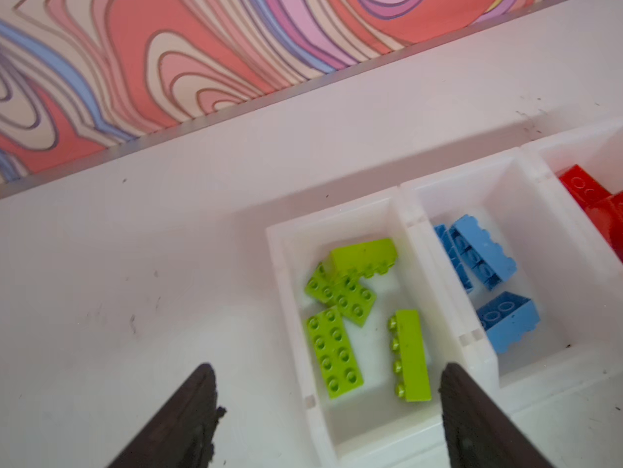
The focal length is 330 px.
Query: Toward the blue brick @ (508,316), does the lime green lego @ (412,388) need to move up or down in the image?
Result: up
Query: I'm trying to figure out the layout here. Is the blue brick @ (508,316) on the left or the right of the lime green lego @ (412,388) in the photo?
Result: right
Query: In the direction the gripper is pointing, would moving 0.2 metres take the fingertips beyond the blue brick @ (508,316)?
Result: yes
